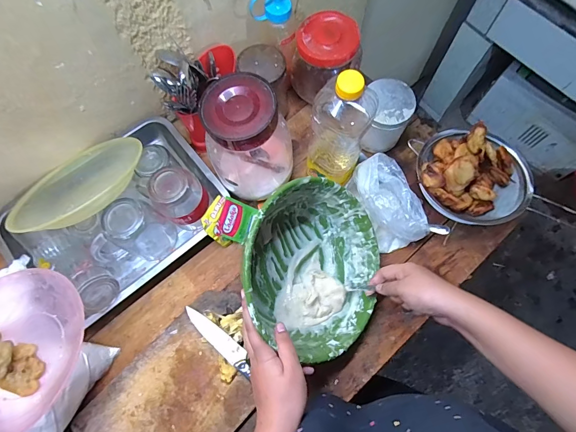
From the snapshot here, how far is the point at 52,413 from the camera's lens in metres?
0.448

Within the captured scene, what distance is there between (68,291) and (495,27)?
4.304 ft

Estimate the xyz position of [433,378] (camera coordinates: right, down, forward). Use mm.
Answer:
(501, 560, 1177)

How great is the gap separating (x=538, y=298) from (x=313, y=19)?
1.287m

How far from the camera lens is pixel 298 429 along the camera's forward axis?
36.2cm

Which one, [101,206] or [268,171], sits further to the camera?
[268,171]

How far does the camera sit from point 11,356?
1.488 ft

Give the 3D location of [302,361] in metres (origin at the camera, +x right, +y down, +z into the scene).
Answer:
(0.019, 0.184, 0.431)

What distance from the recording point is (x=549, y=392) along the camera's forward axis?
32.8 centimetres

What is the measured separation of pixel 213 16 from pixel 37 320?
21.64 inches

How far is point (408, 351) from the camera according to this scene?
1212 mm

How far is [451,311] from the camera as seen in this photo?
391 millimetres

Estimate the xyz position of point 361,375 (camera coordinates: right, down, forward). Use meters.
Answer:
(0.111, 0.240, 0.514)

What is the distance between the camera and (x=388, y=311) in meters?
0.545

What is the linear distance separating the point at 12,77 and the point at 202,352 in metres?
0.457

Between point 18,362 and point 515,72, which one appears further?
point 515,72

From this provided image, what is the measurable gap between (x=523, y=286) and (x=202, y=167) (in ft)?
4.179

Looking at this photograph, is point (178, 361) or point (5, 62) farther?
point (178, 361)

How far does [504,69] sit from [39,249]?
1428 mm

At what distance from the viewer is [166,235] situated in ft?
1.935

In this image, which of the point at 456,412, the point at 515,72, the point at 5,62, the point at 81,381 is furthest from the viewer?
the point at 515,72

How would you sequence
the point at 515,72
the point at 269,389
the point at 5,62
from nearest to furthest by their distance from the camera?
1. the point at 269,389
2. the point at 5,62
3. the point at 515,72

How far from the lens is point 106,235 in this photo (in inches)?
19.81
